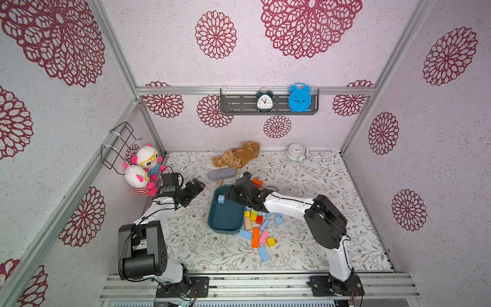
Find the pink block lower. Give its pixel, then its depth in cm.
(265, 234), 88.8 cm
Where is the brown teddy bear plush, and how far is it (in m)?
(237, 157), 1.078 m
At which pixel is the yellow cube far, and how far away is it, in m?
(271, 242), 0.856 m
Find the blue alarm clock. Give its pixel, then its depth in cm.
(299, 99), 91.6 cm
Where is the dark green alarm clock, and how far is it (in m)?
(264, 100), 0.918 m
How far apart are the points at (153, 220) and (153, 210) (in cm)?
7.5
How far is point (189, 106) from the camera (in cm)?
103.2
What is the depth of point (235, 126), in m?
1.15
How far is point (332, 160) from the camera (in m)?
1.20
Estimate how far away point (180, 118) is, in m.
1.09
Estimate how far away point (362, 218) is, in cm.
94.9
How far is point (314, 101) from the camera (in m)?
0.95
